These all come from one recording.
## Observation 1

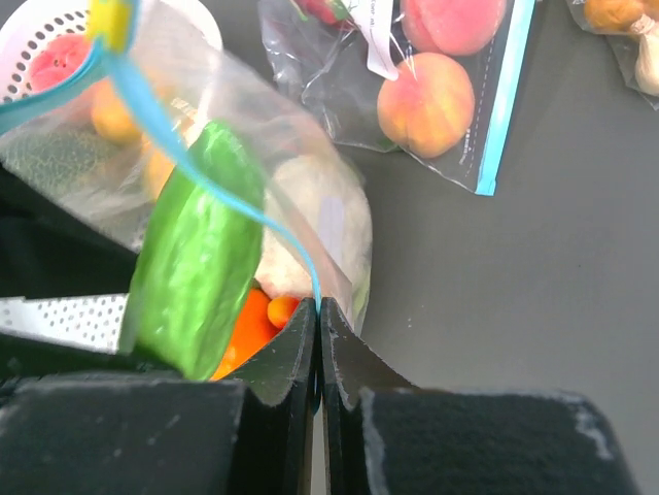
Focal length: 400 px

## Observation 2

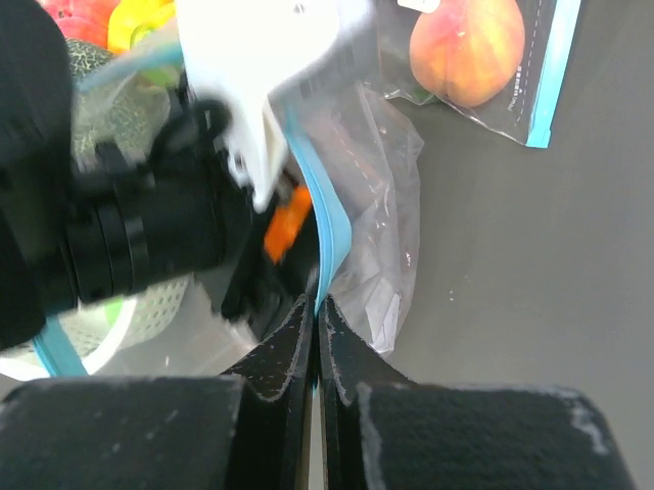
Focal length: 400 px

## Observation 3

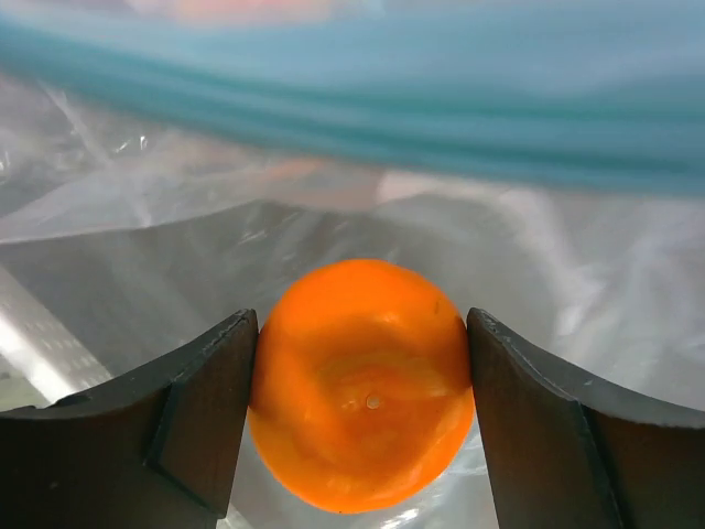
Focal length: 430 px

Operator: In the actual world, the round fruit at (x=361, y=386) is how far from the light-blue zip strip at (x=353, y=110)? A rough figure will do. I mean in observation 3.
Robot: roughly 0.17 m
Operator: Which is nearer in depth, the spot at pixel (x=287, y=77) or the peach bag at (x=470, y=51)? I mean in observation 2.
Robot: the spot at pixel (x=287, y=77)
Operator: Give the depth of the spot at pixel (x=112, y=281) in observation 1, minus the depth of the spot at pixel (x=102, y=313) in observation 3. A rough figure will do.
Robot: -0.05 m
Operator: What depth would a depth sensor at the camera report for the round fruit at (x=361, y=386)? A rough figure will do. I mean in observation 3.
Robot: roughly 0.13 m
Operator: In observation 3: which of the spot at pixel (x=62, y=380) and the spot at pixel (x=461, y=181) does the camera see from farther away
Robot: the spot at pixel (x=461, y=181)
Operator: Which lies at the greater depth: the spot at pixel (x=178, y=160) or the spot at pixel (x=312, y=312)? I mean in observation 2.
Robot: the spot at pixel (x=178, y=160)
